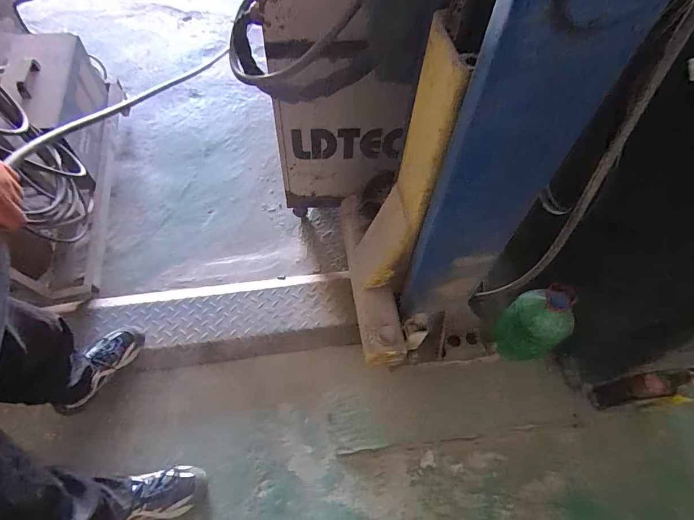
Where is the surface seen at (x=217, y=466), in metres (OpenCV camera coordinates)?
(-0.344, 0.547, 1.031)

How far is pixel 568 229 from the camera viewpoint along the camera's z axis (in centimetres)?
77.1

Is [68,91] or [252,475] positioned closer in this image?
[252,475]

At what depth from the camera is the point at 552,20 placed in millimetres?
441

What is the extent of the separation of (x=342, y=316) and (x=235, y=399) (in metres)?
0.398

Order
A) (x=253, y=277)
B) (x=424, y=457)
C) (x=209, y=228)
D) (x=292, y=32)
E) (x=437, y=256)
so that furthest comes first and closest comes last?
(x=209, y=228)
(x=253, y=277)
(x=424, y=457)
(x=292, y=32)
(x=437, y=256)

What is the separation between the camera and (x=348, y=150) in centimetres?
123.1

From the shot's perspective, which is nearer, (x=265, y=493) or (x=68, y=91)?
(x=265, y=493)

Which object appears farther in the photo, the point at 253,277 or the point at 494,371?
the point at 253,277

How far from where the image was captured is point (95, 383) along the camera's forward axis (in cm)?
101.5

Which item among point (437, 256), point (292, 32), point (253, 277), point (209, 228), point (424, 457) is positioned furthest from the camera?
point (209, 228)

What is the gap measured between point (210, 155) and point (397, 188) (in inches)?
43.31

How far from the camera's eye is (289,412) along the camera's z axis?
1125 mm

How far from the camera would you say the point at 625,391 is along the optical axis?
1090 mm

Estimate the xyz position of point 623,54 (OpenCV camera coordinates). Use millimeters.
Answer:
(340, -254, 496)

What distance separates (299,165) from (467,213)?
2.228 feet

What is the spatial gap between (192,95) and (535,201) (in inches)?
69.98

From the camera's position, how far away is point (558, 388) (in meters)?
1.183

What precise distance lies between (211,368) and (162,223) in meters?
0.642

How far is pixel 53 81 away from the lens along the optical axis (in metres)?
1.327

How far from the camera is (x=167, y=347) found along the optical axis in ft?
3.820

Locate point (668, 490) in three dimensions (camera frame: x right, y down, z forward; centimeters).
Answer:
(91.1, 65.5, 115.2)

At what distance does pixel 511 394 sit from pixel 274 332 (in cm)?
72.7
